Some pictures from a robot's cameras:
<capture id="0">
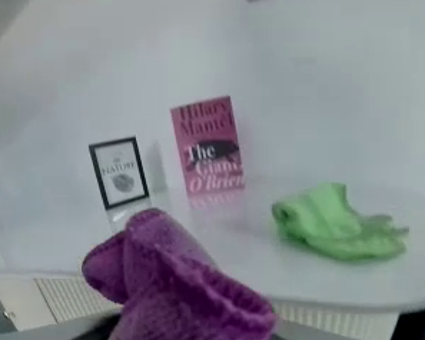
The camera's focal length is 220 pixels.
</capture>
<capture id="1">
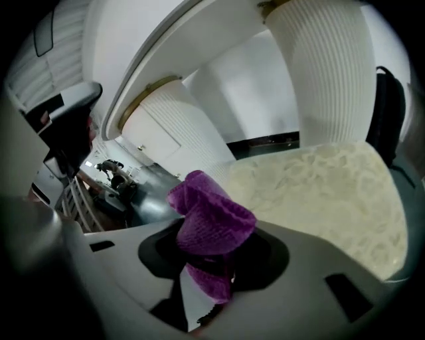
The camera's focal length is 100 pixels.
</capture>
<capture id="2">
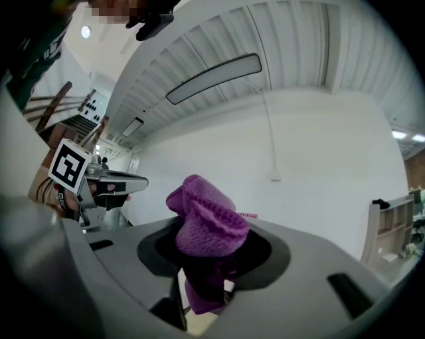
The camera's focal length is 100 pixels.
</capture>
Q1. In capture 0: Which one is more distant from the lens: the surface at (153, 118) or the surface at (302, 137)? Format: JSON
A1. {"value": "surface at (153, 118)"}

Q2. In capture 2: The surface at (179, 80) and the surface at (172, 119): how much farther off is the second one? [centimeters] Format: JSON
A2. {"value_cm": 89.3}

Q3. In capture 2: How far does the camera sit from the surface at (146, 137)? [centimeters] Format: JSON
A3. {"value_cm": 280.4}

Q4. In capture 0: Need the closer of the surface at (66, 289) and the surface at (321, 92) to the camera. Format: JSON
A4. {"value": "surface at (66, 289)"}

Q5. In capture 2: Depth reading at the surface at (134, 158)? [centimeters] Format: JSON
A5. {"value_cm": 285.5}

